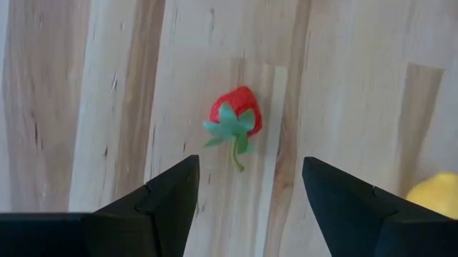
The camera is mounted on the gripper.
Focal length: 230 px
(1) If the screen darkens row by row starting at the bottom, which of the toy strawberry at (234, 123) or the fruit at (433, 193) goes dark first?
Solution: the fruit
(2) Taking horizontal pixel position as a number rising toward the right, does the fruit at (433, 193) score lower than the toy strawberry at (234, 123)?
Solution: no
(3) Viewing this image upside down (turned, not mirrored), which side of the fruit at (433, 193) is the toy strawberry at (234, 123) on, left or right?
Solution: right
